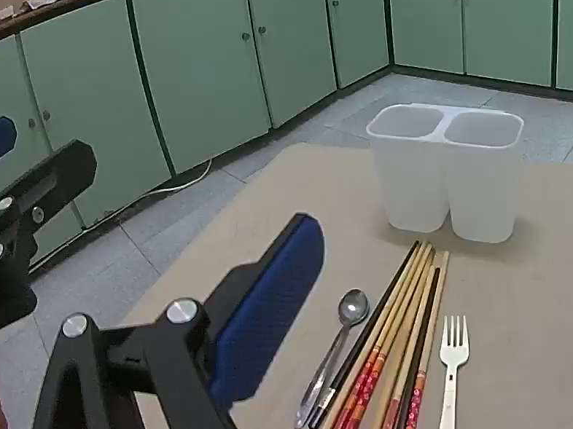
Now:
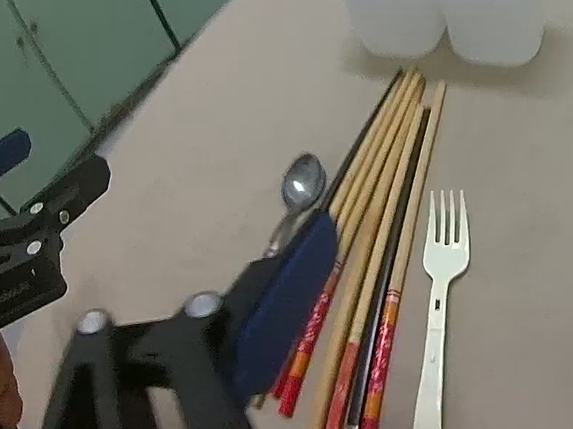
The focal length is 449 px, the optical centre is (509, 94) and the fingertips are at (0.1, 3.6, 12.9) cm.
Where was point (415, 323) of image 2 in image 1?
[436, 388]
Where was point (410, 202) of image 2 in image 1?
[429, 323]
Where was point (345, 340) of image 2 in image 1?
[390, 398]
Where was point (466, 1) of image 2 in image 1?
[466, 202]
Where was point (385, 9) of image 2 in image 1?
[410, 201]
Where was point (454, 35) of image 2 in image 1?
[455, 222]
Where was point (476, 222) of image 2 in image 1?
[473, 337]
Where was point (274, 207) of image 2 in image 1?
[333, 321]
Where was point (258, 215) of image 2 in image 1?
[320, 324]
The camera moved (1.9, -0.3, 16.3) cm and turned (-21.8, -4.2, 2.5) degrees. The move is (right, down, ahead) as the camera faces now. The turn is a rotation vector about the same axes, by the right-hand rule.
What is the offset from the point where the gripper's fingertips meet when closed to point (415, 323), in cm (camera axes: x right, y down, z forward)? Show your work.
In image 1: (436, 388)
Lens distortion: too large to triangulate
Estimated depth ≈ 19.1 cm
Right of the camera ≈ -4.5 cm
Down from the camera ≈ 10.9 cm
Offset = (right, down, depth) − fingertips = (-4.5, 10.9, 19.1) − (0.1, 3.6, 12.9) = (-4.6, 7.3, 6.2) cm
Would the fingertips close on that exact spot? no
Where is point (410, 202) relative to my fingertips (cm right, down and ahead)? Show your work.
In image 1: (429, 323)
Lens distortion: too large to triangulate
Estimated depth ≈ 23.9 cm
Right of the camera ≈ -5.5 cm
Down from the camera ≈ 6.0 cm
Offset = (right, down, depth) − fingertips = (-5.5, 6.0, 23.9) − (0.1, 3.6, 12.9) = (-5.6, 2.4, 11.0) cm
Would the fingertips close on that exact spot? no
